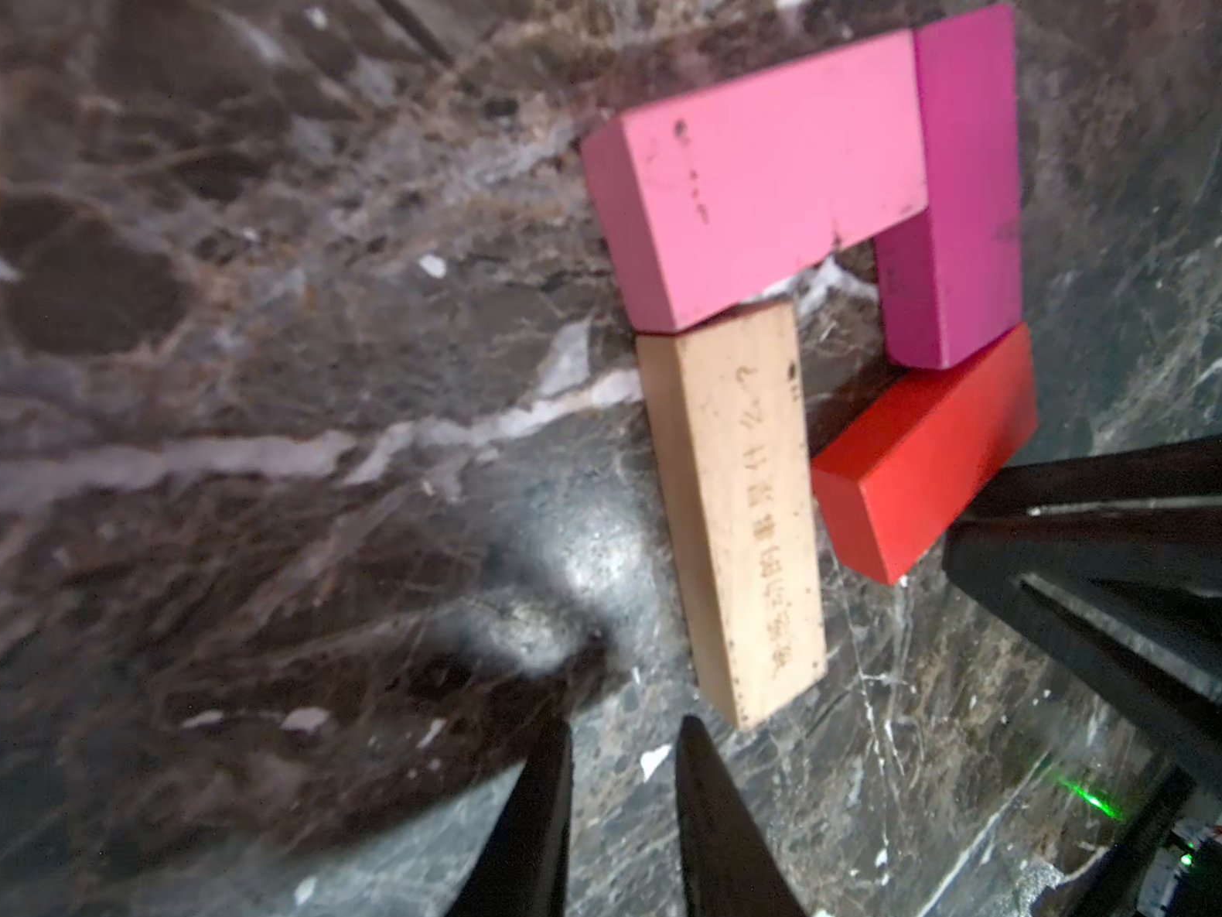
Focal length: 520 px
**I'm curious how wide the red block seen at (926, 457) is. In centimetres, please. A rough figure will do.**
Approximately 3 centimetres.

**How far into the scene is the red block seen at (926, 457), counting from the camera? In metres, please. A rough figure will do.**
Approximately 0.11 metres.

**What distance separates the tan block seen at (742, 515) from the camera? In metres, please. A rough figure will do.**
Approximately 0.09 metres.

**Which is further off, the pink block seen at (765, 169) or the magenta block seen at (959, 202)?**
The magenta block.

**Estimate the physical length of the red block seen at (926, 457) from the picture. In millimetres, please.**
Approximately 64 millimetres.

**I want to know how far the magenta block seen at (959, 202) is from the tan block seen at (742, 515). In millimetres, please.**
Approximately 74 millimetres.

